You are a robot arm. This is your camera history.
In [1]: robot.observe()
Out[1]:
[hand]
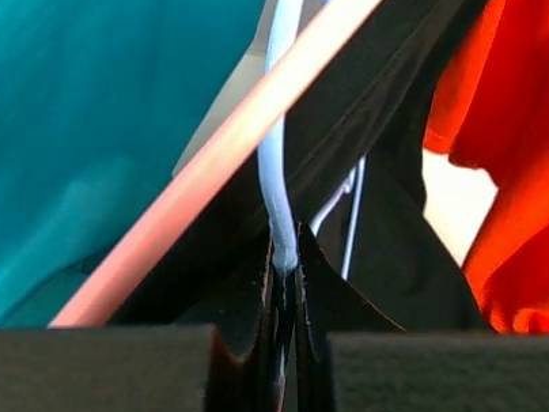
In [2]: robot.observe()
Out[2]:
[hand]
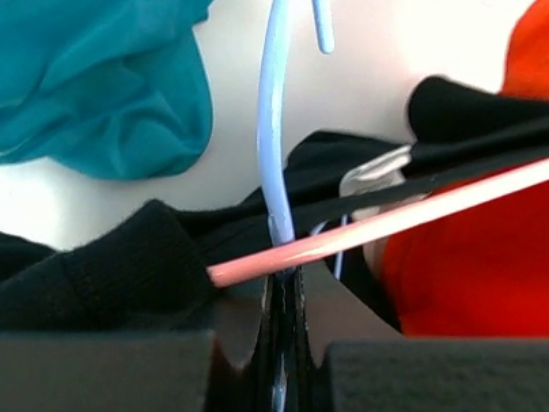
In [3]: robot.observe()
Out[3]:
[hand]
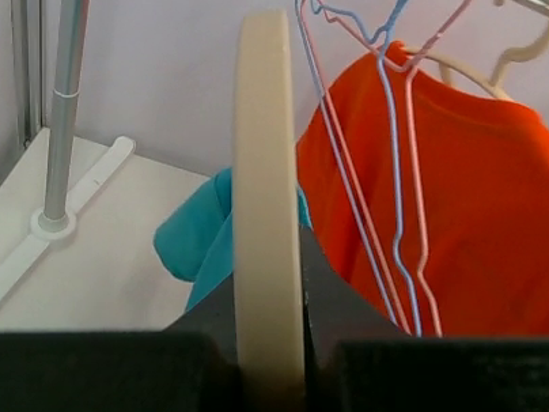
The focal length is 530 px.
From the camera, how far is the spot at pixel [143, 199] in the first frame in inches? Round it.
17 inches
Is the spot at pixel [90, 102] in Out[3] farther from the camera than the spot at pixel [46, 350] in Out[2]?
Yes
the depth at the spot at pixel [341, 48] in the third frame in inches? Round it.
26 inches
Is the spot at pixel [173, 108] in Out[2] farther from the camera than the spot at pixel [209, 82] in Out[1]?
Yes
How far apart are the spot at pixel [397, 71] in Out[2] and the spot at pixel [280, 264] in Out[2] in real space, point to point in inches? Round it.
22 inches
